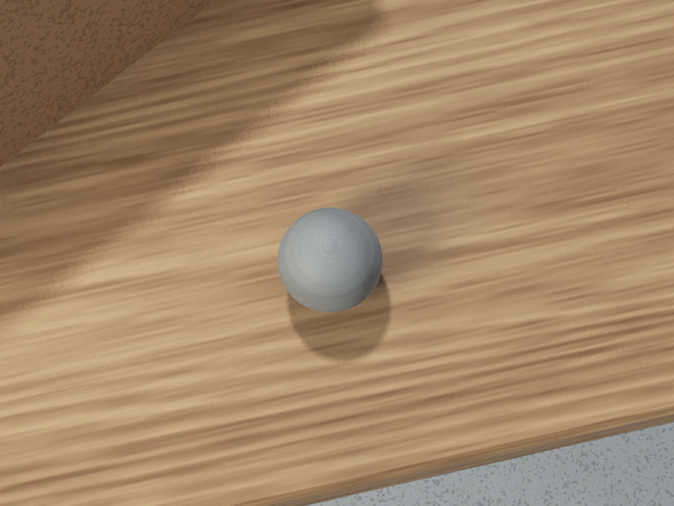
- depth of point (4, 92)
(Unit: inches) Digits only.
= 13.8
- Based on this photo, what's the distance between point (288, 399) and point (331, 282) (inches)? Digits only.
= 1.5
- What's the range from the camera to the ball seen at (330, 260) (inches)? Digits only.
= 13.6
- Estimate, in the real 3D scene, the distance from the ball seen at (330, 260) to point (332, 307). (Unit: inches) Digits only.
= 0.6
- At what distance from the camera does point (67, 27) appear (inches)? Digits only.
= 13.6
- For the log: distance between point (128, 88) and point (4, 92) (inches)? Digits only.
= 1.9
